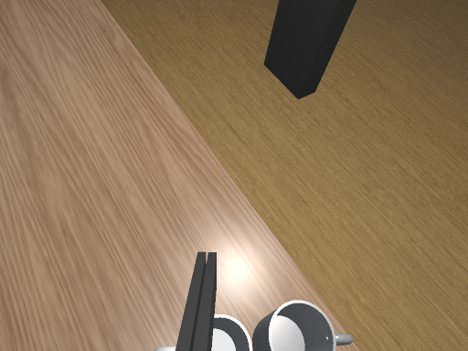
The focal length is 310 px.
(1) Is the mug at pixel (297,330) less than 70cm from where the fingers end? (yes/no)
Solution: yes
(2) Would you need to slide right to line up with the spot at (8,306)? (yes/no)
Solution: no
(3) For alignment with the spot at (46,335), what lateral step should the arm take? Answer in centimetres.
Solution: 22cm to the left
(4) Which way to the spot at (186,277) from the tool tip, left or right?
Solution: left
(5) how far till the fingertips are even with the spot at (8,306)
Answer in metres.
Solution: 0.22m
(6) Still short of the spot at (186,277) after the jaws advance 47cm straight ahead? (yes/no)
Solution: no
